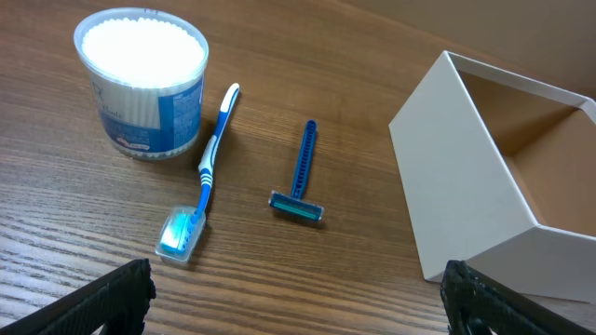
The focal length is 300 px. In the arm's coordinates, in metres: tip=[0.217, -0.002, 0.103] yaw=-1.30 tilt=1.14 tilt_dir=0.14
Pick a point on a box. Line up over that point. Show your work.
Box: at (494, 196)
Going straight down, the gripper lands: below the picture
Gap right in the picture ≈ 0.142 m
Gap up in the picture ≈ 0.075 m
Picture right, in the arm's axes = (cos(yaw), sin(yaw)) = (cos(-1.30), sin(-1.30)) = (0.267, -0.964)
Picture up, in the arm's axes = (-sin(yaw), cos(yaw)) = (0.964, 0.267)
Move = gap right × picture right + gap up × picture up = 0.142 × (0.267, -0.964) + 0.075 × (0.964, 0.267) = (0.110, -0.117) m
New position = tip + move = (0.217, -0.002) + (0.110, -0.117) = (0.327, -0.119) m
Length of the move = √(0.110² + (-0.117)²) = 0.161 m
Lined up before the move (within 0.02 m)? 0.161 ≥ 0.02, so no
